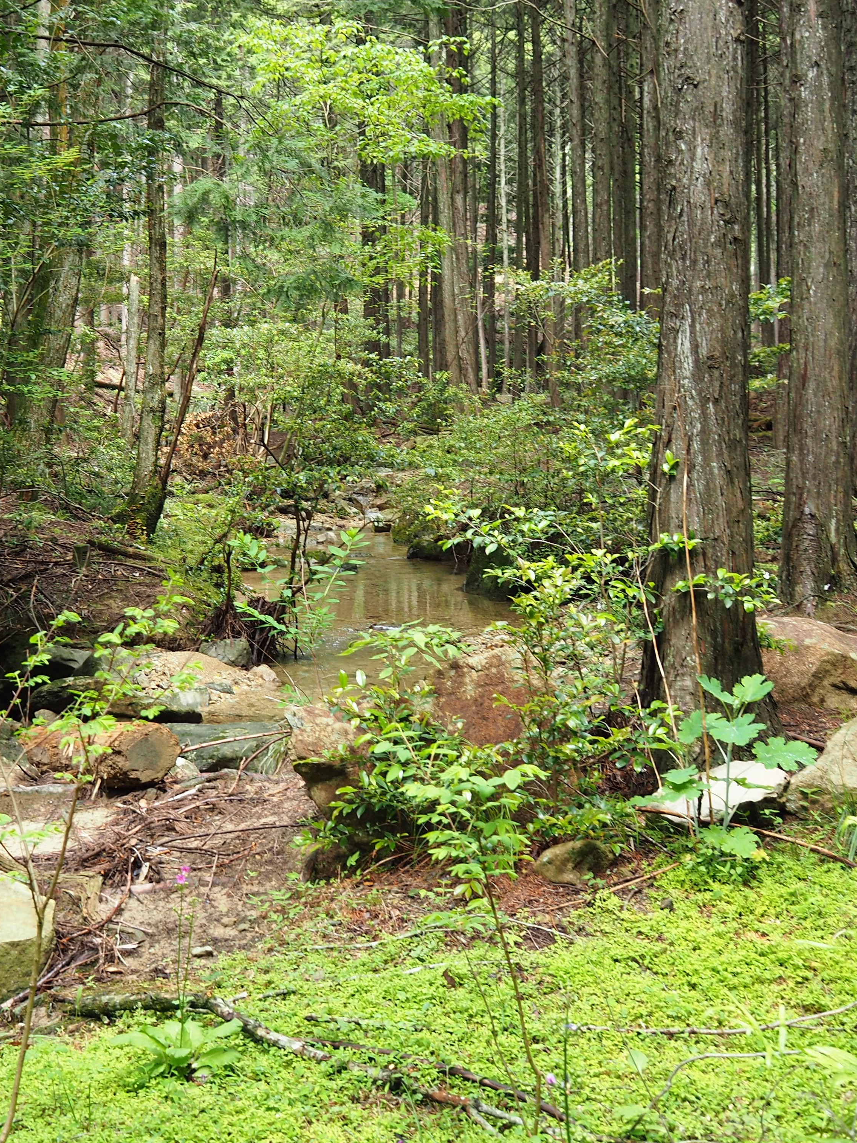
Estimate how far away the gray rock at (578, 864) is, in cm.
440.2
